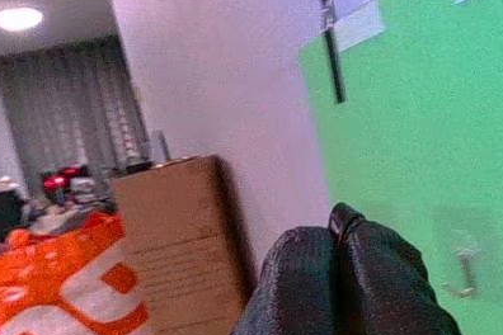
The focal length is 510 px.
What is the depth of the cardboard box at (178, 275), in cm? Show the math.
Physical span ≈ 18.2 cm
Edges: (141, 285), (241, 259)
Apparent span = √((241 - 141)² + (285 - 259)²) = 103 px
Distance = focal length · physical span / apparent span = 510 · 18.2 / 103 = 90.1 cm
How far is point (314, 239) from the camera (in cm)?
8.7
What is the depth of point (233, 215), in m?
0.941
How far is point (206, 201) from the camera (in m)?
0.876
